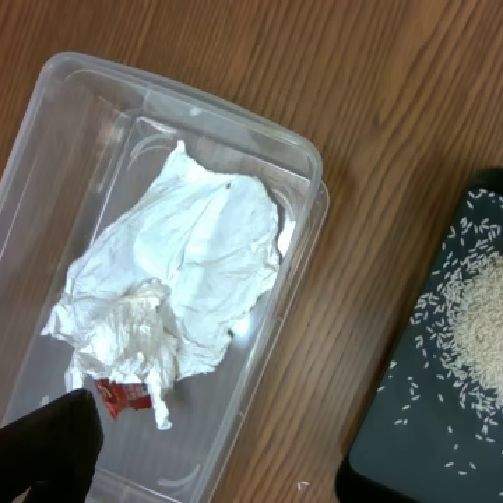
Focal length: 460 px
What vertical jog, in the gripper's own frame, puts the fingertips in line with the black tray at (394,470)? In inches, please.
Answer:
down by 9.5
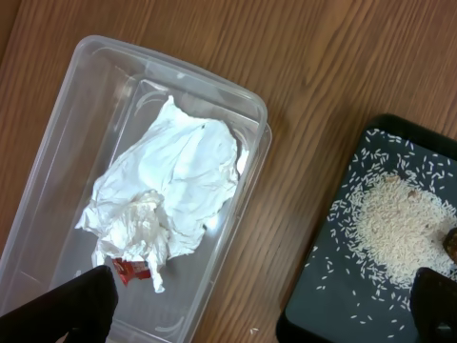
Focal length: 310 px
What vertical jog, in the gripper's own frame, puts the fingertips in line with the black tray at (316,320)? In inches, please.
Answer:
down by 9.5
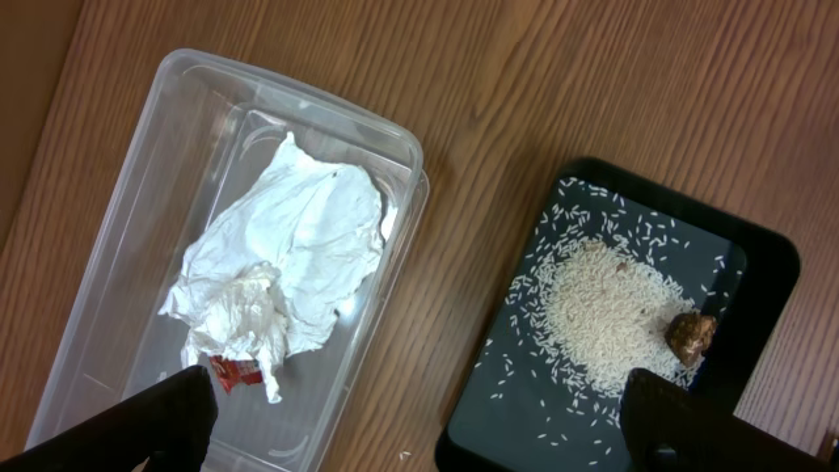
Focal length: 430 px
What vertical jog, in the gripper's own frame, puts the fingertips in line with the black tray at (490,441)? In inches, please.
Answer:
down by 9.5
